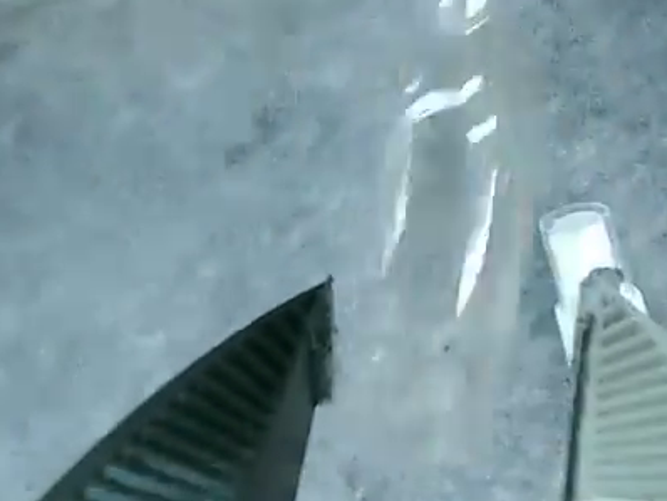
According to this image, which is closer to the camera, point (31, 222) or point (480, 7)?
point (480, 7)

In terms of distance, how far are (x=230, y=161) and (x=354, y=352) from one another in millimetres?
64

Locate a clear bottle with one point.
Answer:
(456,154)

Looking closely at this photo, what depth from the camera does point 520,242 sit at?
0.638 feet

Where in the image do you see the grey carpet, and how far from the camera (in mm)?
[24,163], 196 mm

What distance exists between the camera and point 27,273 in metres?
0.210

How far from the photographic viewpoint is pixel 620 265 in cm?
19.5

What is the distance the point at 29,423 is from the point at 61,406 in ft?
0.040

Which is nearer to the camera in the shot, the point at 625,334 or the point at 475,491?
the point at 625,334

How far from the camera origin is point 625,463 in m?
0.087

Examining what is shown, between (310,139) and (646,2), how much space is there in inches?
3.32

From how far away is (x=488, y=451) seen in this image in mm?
222

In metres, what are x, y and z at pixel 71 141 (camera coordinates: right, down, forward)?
(-0.066, -0.028, 0.192)

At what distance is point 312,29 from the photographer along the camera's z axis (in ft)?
0.574

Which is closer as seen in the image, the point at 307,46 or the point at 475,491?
the point at 307,46

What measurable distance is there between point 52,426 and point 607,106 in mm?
180

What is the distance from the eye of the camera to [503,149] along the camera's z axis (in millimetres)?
184

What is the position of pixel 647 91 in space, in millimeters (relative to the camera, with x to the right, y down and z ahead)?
(75, -38, 176)

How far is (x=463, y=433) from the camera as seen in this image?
0.220 metres
